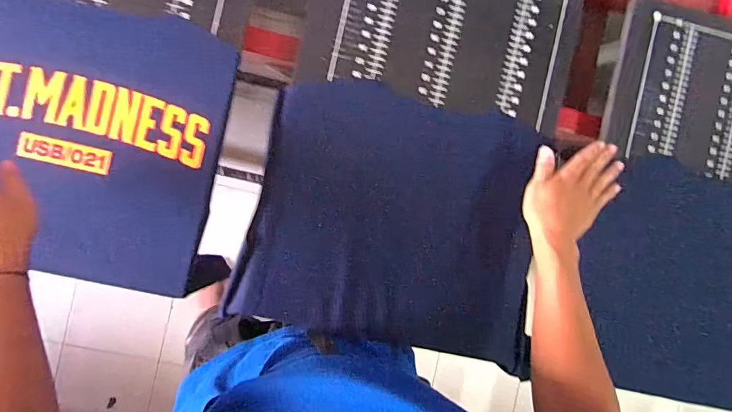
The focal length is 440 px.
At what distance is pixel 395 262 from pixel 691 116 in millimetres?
520

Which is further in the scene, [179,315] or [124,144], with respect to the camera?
[179,315]

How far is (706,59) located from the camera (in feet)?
2.26

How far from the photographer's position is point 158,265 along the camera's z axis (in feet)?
1.93

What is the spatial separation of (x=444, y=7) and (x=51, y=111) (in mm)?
578

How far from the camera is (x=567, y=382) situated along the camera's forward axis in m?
0.50

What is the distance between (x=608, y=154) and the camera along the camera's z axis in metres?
0.61

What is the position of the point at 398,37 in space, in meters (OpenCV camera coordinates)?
(0.048, -0.247, 0.640)

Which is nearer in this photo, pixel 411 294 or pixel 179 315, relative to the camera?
pixel 411 294

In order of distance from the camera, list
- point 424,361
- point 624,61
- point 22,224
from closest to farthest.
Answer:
1. point 22,224
2. point 624,61
3. point 424,361

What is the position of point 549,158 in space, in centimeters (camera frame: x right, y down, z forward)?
(24.8, -6.4, 58.9)

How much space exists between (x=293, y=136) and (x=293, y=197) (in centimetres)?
8.7

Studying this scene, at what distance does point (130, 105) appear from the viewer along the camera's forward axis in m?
0.61

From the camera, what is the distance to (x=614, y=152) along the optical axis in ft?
2.02

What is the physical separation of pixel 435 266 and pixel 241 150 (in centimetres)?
89.1

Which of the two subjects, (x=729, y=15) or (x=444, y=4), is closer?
(x=444, y=4)

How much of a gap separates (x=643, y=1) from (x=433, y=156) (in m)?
0.40

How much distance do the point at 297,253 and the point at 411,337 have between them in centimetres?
20.9

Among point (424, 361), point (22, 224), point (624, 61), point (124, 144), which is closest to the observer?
point (22, 224)

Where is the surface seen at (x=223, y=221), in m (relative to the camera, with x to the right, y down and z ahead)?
(-0.443, 0.048, 1.350)

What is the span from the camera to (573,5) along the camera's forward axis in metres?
0.67

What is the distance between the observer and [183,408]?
0.57 meters

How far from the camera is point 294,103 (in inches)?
24.53
